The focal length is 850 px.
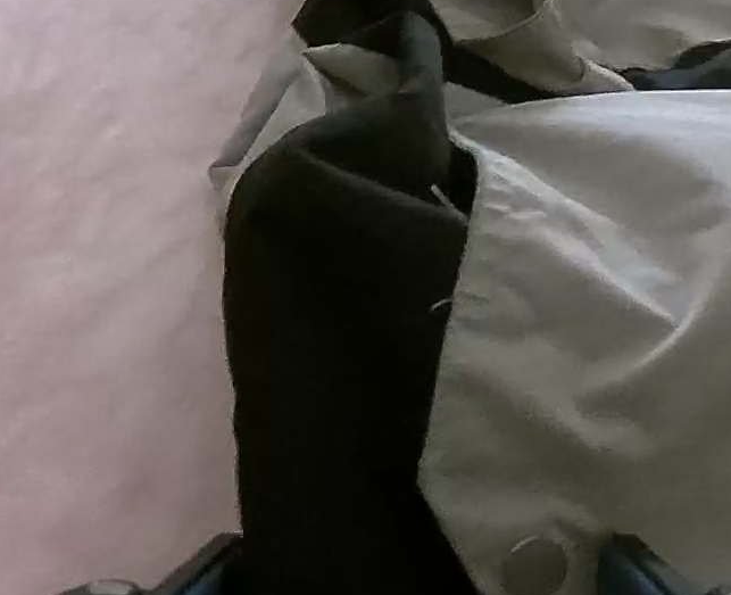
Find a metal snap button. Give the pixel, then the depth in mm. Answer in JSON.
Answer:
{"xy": [537, 569], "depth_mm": 131}

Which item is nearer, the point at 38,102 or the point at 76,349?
the point at 76,349

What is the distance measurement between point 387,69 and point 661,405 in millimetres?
143

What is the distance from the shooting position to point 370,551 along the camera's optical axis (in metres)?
0.137

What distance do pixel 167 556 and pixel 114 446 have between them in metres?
0.031

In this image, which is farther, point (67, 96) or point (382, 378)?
point (67, 96)

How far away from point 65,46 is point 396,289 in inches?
9.46

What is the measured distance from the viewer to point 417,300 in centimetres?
14.3

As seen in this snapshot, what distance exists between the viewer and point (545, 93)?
282mm

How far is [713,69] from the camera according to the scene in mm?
293

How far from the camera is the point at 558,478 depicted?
0.133 metres

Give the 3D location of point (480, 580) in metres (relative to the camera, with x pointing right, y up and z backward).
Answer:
(0.018, -0.046, -0.132)

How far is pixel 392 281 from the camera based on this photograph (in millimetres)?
144

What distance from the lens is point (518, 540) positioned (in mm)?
132

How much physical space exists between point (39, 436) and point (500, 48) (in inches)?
7.62

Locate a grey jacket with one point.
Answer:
(702, 307)

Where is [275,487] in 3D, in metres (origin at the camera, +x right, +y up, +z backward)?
(-0.015, -0.031, -0.140)

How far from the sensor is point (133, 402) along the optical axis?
0.186 metres

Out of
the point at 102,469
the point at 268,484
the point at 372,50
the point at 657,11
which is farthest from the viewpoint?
the point at 657,11
